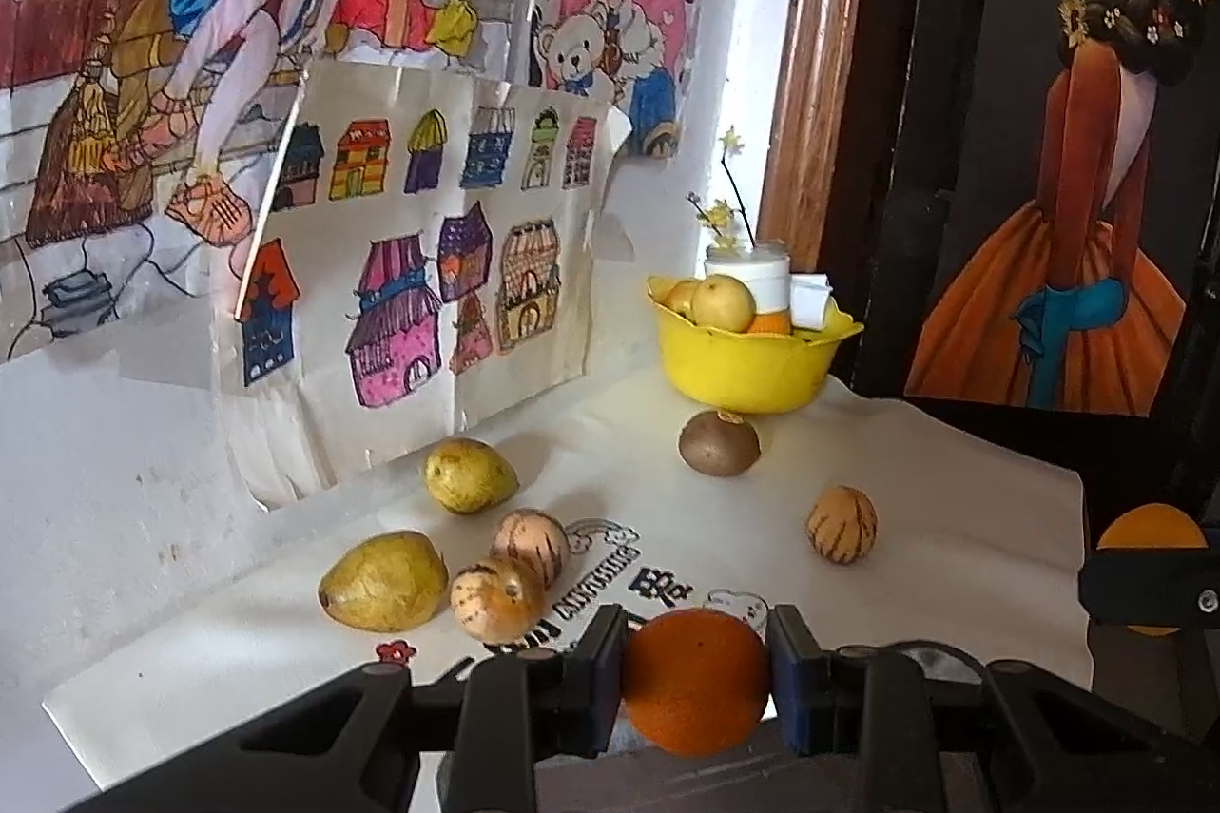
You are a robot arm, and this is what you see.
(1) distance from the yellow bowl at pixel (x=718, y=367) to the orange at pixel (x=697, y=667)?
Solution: Somewhere around 53.2 centimetres.
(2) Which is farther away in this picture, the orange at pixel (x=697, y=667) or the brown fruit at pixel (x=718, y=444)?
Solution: Looks like the brown fruit.
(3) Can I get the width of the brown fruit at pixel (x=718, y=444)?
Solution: The brown fruit at pixel (x=718, y=444): about 6.6 centimetres.
